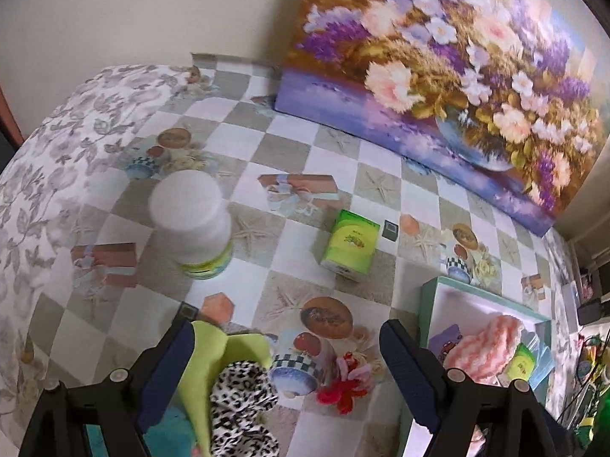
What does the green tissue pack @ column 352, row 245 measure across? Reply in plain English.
The real-world width of the green tissue pack @ column 352, row 245 is close to 0.050 m.
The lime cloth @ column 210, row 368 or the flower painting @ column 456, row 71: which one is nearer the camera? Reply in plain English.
In the comparison between the lime cloth @ column 210, row 368 and the flower painting @ column 456, row 71, the closer to the camera is the lime cloth.
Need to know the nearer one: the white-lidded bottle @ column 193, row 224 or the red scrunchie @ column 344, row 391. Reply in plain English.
Of the white-lidded bottle @ column 193, row 224 and the red scrunchie @ column 344, row 391, the lower depth value goes to the white-lidded bottle.
